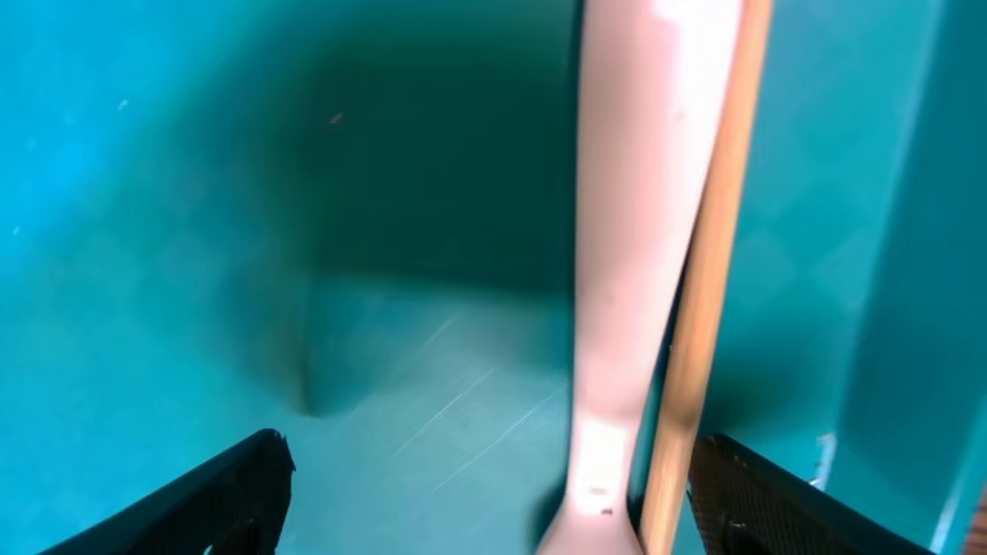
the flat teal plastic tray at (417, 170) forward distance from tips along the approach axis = 0.019 m
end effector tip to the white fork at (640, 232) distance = 0.051 m
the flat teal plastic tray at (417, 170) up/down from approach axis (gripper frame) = up: 0.051 m
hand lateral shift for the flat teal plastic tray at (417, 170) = left: 0.013 m
